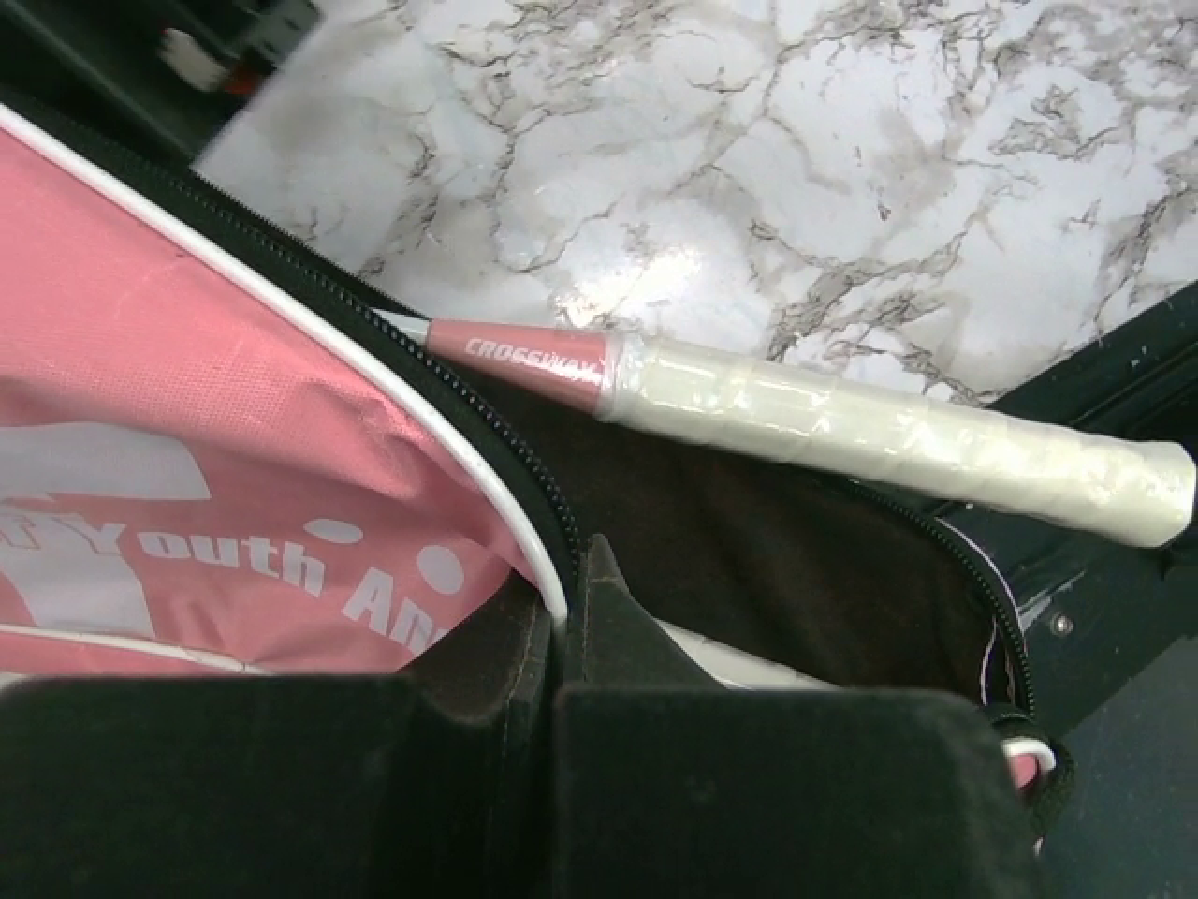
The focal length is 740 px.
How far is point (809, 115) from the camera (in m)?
0.349
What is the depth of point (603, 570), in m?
0.120
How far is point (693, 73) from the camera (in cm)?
33.4
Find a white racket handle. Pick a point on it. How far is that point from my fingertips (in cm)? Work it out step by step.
Where the fingertips would meet: pixel (572, 551), depth ≈ 14.9 cm
White racket handle: pixel (1125, 491), depth ≈ 18.0 cm
Ahead = object depth - fingertip depth = 18.0 - 14.9 = 3.1 cm
Right of the fingertips ≈ 13.6 cm
Down from the fingertips ≈ -1.1 cm
Straight-line distance = √(ahead² + right² + down²) = √(3.1² + 13.6² + (-1.1)²) = 14.0 cm
